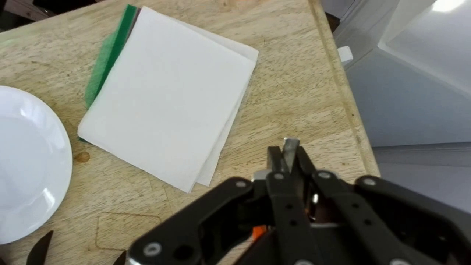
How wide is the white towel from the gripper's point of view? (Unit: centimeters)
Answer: 15 centimeters
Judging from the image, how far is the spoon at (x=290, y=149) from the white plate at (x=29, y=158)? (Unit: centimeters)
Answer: 30 centimeters
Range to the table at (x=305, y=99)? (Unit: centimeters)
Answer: 31 centimeters
